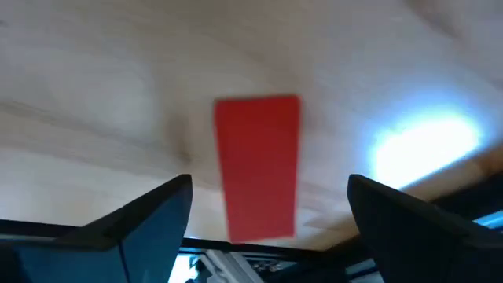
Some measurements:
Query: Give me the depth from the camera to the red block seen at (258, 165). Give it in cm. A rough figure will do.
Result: It's about 12 centimeters away.
